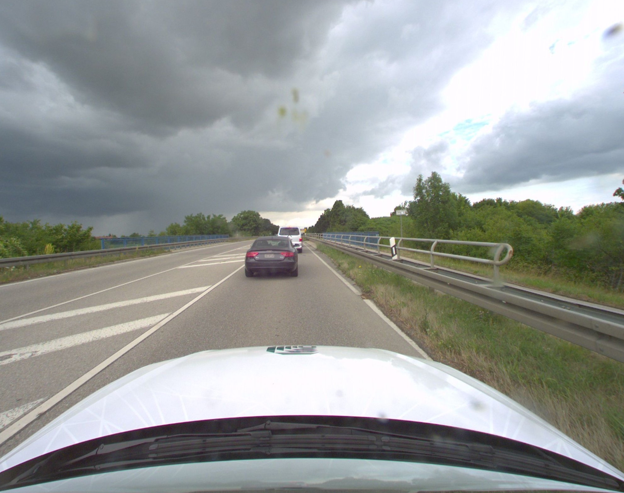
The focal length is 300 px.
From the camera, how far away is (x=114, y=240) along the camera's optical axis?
1825 centimetres

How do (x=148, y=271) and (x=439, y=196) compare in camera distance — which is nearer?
(x=148, y=271)

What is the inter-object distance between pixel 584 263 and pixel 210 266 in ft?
42.7

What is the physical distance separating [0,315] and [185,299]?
3.42 metres

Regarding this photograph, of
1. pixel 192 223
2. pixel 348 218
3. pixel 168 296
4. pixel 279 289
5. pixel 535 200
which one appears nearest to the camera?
pixel 168 296

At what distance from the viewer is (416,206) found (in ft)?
64.1

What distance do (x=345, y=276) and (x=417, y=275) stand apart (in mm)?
4173

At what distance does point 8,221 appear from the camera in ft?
49.9

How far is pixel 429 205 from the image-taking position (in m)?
18.3

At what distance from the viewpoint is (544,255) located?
1255cm

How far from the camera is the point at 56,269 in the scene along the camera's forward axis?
11.4 metres

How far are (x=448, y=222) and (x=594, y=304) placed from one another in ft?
43.7

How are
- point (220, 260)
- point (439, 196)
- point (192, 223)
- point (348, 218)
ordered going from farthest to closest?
point (348, 218), point (192, 223), point (439, 196), point (220, 260)

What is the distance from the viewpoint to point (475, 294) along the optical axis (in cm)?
458

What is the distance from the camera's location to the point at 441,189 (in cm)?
1788

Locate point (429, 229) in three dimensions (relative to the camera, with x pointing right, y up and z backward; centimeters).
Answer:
(678, 101, -1850)

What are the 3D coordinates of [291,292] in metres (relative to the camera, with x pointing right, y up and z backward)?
(-0.56, -1.15, -7.81)

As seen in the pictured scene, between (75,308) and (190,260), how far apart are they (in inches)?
414

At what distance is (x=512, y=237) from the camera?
11330 mm

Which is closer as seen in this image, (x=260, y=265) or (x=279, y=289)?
(x=279, y=289)

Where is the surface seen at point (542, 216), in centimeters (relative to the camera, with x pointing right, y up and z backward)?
(5173, 680, -7369)

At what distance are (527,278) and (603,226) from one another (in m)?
2.29

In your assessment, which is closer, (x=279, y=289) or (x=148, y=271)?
(x=279, y=289)
